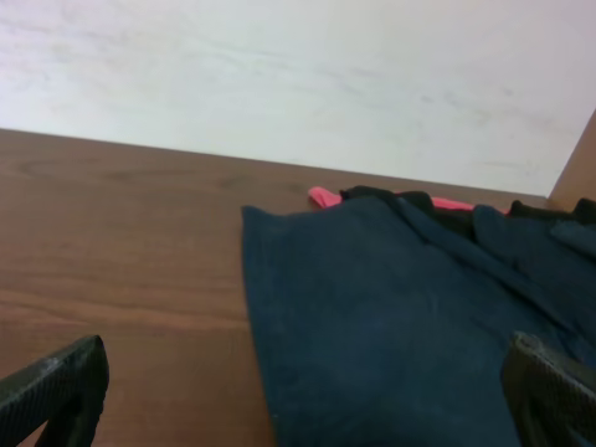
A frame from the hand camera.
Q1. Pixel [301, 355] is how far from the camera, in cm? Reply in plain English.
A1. Pixel [301, 355] is at a depth of 30.1 cm.

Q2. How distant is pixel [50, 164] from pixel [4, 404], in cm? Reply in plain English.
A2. The actual distance between pixel [4, 404] and pixel [50, 164] is close to 51.1 cm.

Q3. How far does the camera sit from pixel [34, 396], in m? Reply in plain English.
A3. The distance between the lens and pixel [34, 396] is 0.069 m.

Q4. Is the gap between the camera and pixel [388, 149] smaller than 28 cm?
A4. No.

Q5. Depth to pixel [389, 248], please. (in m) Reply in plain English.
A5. The distance between the lens and pixel [389, 248] is 0.423 m.

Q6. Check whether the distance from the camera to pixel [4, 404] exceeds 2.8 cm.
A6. Yes.

